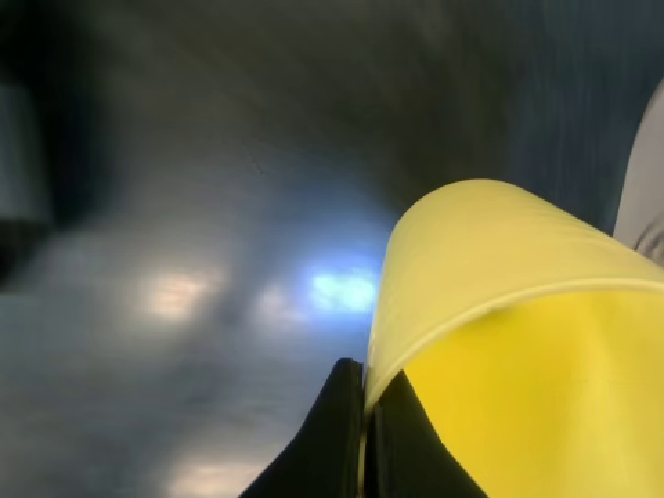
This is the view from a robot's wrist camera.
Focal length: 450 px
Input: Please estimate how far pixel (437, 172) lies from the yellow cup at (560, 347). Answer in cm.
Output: approximately 10.8 centimetres
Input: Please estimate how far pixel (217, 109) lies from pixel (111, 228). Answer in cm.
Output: approximately 7.4 centimetres
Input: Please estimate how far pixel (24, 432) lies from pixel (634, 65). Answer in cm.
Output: approximately 35.4 centimetres
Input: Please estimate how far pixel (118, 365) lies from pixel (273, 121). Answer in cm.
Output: approximately 14.5 centimetres
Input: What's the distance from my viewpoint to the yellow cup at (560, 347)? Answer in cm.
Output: approximately 12.7 centimetres
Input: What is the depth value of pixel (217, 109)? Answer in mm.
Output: approximately 199 millimetres
